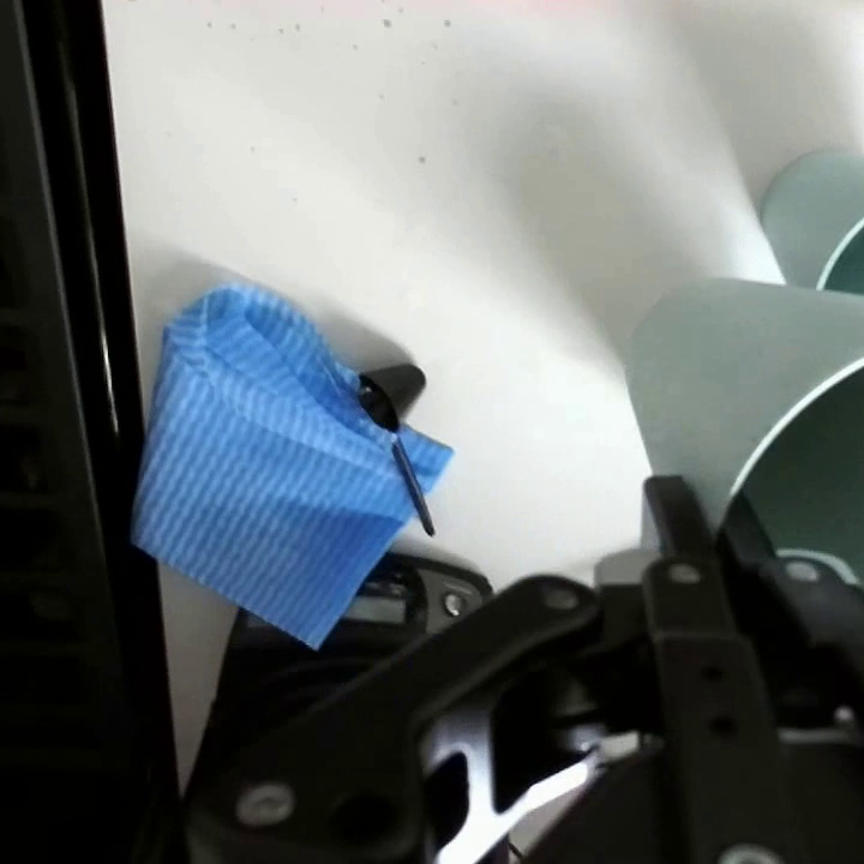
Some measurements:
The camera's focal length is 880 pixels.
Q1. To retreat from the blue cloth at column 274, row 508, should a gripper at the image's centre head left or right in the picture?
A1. right

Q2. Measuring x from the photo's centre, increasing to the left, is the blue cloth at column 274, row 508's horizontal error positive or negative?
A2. positive

